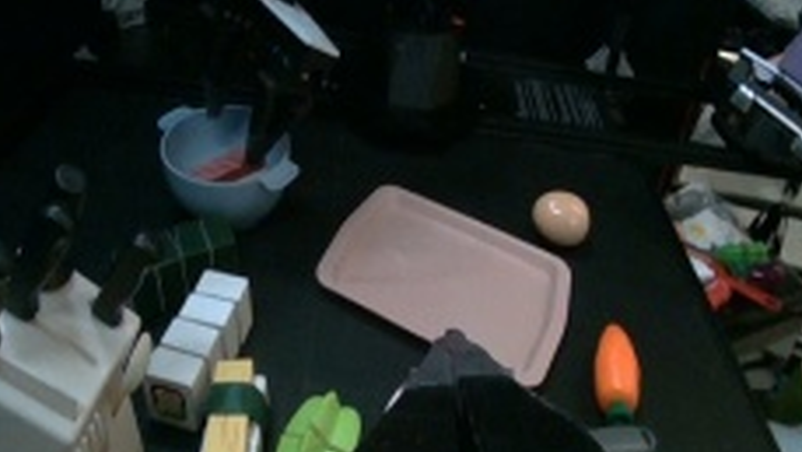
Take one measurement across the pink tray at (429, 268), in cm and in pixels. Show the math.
Actual size ≈ 23.0 cm
Edge pixels: (339, 229), (563, 330)
Apparent size = √((563 − 339)² + (330 − 229)²) = 246 px
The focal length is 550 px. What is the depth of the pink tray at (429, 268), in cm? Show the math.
Distance from the camera = focal length × actual size / apparent size = 550 × 23.0 / 246 = 51.4 cm
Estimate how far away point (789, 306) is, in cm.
89.4
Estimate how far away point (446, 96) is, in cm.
69.0
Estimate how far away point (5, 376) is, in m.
0.25
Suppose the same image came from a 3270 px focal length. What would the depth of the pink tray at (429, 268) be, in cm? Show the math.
Distance from the camera = focal length × actual size / apparent size = 3270 × 23.0 / 246 = 305.7 cm
